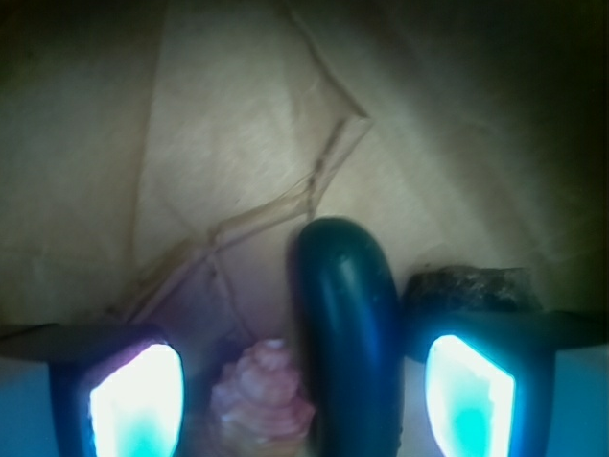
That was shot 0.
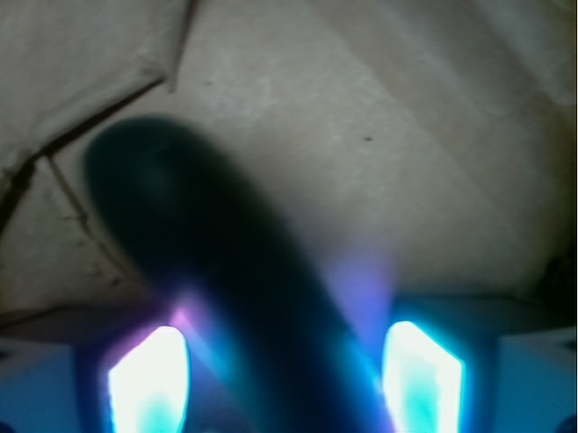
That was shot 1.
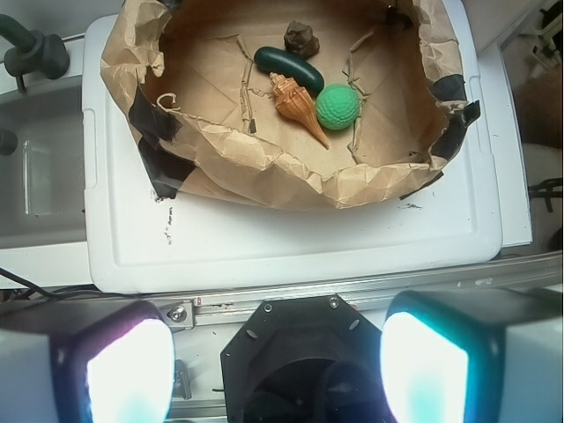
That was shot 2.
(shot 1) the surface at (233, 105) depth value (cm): 6
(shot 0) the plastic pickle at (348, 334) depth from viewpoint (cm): 7
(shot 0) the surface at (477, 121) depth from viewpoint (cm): 9
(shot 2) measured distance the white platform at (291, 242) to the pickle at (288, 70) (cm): 16
